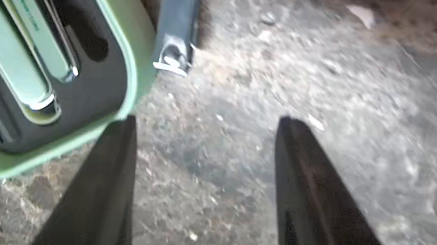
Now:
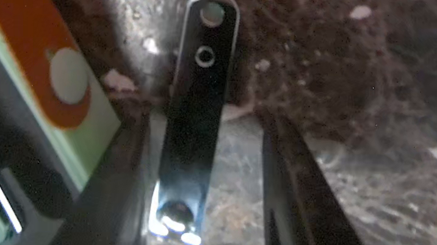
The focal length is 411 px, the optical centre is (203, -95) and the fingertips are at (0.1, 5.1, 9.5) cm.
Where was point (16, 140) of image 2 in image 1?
[76, 13]
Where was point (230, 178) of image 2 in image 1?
[213, 43]
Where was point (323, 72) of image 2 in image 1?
out of view
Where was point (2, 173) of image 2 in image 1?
[67, 28]
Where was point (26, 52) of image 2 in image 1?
out of view
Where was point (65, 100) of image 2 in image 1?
out of view
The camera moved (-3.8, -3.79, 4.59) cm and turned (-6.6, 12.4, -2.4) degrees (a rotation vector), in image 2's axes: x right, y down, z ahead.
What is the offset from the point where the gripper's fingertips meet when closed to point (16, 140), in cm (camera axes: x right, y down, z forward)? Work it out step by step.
In image 1: (76, 13)
Lens distortion: small
With the camera's turn undone = (76, 13) rotated by (6.6, -12.4, 2.4) degrees = (-30, -36)
Parallax in y = -36 - 140 = -176 px
Pixels from centre = -36 - (-95) = 59 px
Depth = (focal length · move down - pixels from centre · move ahead) / parallax = (411 · (-3.79) - 59 · 4.59) / (-176) = (-1557.69 - 270.81) / (-176) = -1828.5 / (-176) = 10.4 cm
Right of the camera ≈ -4.7 cm
Down from the camera ≈ 5.6 cm
Offset = (right, down, depth) - fingertips = (-4.7, 5.6, 10.4) - (0.1, 5.1, 9.5) = (-4.8, 0.5, 0.9) cm
Is that point where the fingertips would close? maybe
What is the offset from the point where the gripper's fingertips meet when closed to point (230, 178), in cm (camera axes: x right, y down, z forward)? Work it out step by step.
In image 1: (213, 43)
Lens distortion: small
With the camera's turn undone = (213, 43) rotated by (6.6, -12.4, 2.4) degrees = (119, -8)
Parallax in y = -8 - 178 = -186 px
Pixels from centre = -8 - (-95) = 87 px
Depth = (focal length · move down - pixels from centre · move ahead) / parallax = (411 · (-3.79) - 87 · 4.59) / (-186) = (-1557.69 - 399.33) / (-186) = -1957.02 / (-186) = 10.5 cm
Right of the camera ≈ 0.7 cm
Down from the camera ≈ 6.5 cm
Offset = (right, down, depth) - fingertips = (0.7, 6.5, 10.5) - (0.1, 5.1, 9.5) = (0.6, 1.4, 1.0) cm
Is that point where the fingertips would close? maybe
